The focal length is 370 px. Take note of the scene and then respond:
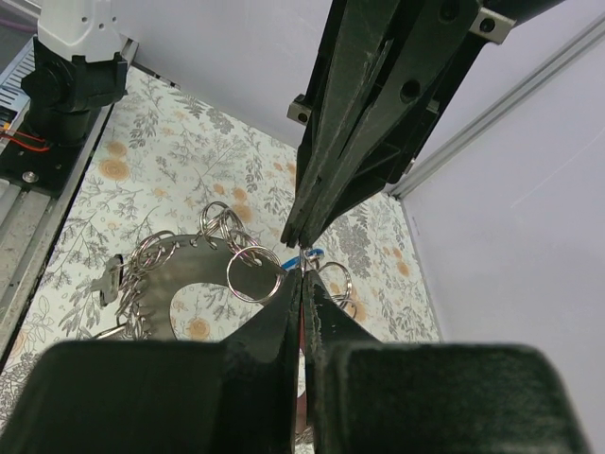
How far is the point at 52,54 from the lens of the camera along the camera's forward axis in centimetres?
38.3

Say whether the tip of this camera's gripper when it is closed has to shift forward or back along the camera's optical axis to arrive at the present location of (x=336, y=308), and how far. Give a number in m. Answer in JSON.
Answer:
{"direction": "back", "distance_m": 0.047}

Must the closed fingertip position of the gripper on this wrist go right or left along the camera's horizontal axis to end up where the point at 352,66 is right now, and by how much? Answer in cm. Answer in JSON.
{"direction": "right", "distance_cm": 2.0}

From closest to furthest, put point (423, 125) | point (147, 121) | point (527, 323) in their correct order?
point (423, 125)
point (147, 121)
point (527, 323)

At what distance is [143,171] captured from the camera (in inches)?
21.60

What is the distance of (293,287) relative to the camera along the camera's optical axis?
0.402ft

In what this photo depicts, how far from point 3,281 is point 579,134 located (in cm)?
92.0

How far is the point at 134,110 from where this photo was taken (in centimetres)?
60.4

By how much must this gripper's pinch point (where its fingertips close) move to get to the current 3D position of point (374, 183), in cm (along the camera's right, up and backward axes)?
(3.9, 4.5, -5.8)

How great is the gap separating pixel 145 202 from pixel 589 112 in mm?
808

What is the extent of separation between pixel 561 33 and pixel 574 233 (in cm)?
41.1

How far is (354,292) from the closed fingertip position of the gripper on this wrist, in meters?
0.557

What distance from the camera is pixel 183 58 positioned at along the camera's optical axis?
73.0 centimetres

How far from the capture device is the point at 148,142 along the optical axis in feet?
1.920

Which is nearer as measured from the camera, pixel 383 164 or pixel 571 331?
pixel 383 164

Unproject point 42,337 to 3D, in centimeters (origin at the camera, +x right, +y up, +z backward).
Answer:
(-26.3, -10.6, -36.4)

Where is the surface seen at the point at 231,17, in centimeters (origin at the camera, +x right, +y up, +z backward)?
(-13.8, 39.4, -67.6)

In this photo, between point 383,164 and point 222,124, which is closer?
point 383,164

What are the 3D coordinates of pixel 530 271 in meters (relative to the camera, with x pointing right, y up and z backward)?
(0.427, -0.077, -0.696)

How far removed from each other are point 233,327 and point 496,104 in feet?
2.523

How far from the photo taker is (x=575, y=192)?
673 millimetres

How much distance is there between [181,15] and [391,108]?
670 mm

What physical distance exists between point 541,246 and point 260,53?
2.162 ft

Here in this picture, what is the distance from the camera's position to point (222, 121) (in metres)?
0.729

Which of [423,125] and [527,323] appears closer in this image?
[423,125]

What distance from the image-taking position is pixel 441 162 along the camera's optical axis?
37.72 inches

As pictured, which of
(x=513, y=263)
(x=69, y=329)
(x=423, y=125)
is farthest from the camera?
(x=513, y=263)
